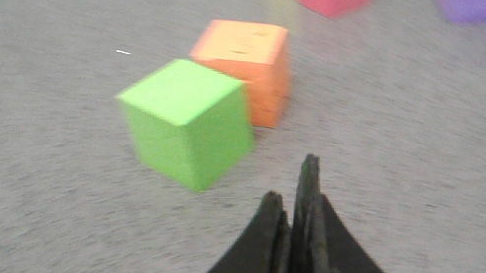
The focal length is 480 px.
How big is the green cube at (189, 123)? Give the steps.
True size: about 9.4 cm
Edge pixels: (137, 156), (243, 91)
Apparent size = sqrt((243 - 137)^2 + (156 - 91)^2) = 124 px
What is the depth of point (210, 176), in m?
0.343
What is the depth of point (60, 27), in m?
0.545
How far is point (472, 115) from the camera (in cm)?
40.1
